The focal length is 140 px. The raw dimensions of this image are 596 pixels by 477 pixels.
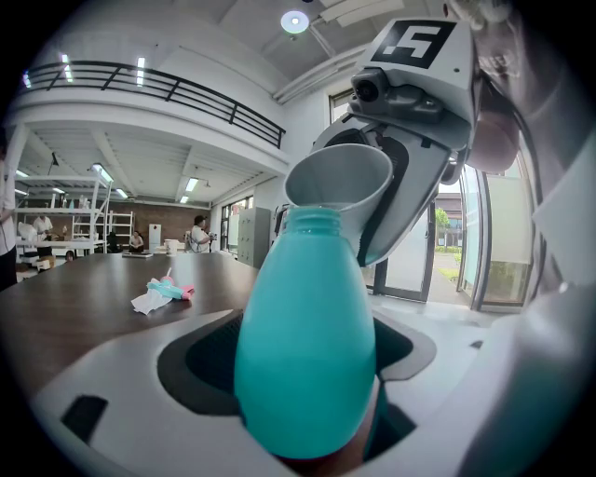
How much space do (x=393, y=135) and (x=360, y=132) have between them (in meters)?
0.030

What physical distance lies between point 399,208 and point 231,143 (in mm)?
2904

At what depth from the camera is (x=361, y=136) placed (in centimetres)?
9.7

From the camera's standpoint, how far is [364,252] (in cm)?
8.6

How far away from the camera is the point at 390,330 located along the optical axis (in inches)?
2.48

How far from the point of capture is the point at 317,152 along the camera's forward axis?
107 mm

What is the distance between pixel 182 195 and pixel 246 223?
3.167m

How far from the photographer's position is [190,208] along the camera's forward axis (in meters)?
4.768

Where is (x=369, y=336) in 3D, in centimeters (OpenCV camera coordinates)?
(3.7, 5.2, 6.2)

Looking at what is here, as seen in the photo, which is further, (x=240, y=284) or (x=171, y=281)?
(x=240, y=284)

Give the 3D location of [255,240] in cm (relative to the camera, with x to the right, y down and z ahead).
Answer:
(-99.0, 3.2, 304.2)

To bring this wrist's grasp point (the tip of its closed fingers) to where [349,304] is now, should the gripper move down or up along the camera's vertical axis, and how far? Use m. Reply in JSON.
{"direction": "up", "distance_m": 0.021}

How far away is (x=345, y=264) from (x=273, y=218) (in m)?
3.241

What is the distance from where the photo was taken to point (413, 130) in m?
0.065

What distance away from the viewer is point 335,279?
0.218ft

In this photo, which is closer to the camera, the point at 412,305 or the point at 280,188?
the point at 412,305

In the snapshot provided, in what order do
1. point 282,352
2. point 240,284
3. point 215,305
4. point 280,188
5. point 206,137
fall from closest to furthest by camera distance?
point 282,352
point 215,305
point 240,284
point 206,137
point 280,188

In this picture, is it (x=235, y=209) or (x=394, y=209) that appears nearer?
(x=394, y=209)

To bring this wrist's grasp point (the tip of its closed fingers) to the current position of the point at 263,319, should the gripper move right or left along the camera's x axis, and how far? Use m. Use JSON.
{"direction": "left", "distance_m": 0.026}

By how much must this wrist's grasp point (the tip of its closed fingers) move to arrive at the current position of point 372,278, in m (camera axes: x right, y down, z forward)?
(1.155, 0.574, 1.976)

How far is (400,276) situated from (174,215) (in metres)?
6.963

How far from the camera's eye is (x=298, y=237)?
0.074 metres

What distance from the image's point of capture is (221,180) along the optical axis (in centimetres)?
365.5

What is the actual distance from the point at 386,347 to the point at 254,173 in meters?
4.012

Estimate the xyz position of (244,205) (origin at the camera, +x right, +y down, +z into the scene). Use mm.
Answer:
(-1815, -1111, 4337)

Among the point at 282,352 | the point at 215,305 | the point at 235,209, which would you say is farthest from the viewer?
the point at 235,209

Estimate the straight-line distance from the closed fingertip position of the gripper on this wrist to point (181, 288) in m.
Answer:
0.302
